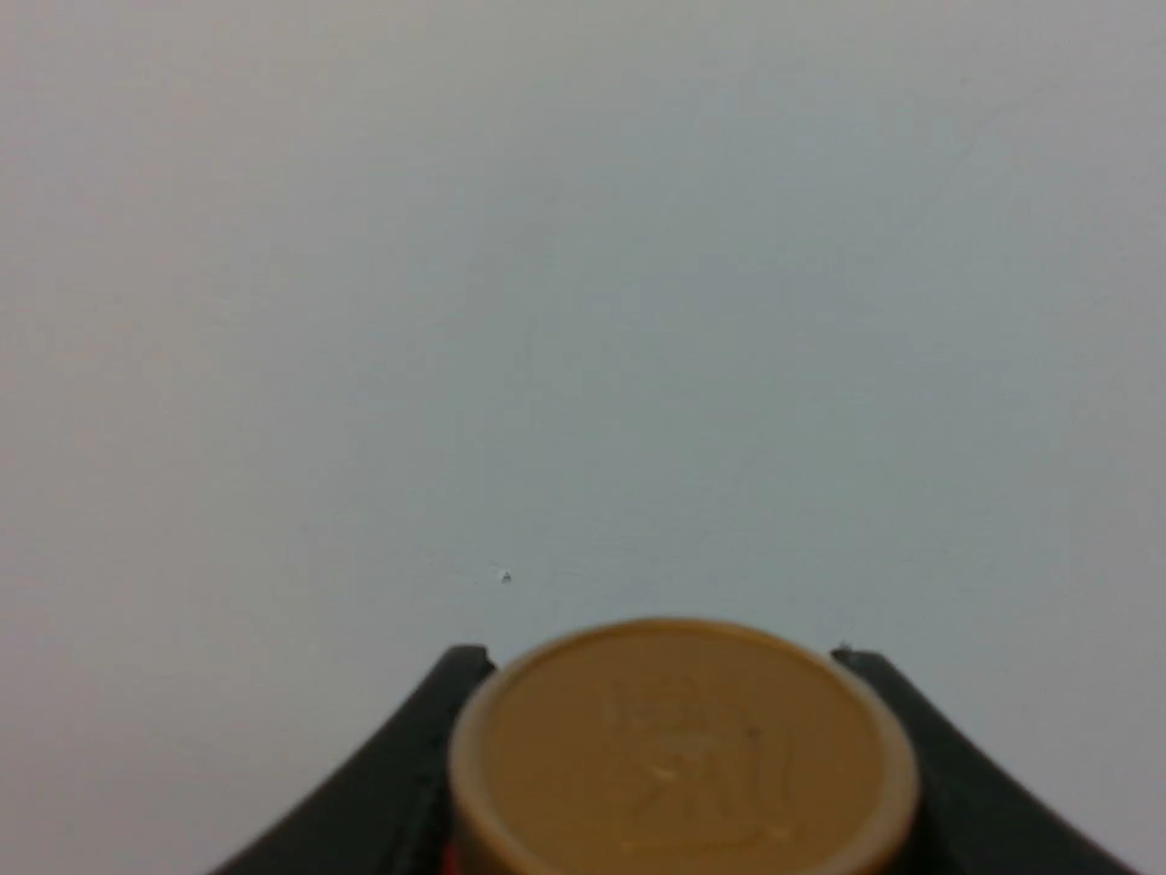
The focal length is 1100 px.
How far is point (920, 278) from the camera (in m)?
0.251
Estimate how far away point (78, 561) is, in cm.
25.9
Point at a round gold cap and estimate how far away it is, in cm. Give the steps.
Location: (675, 752)
Edges: (450, 749), (910, 749)
Apparent size = 910 - 450 = 460 px
True size ≈ 3.7 cm
Distance = focal length · true size / apparent size = 1100 · 3.7 / 460 = 8.8 cm
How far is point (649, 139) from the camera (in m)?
0.236
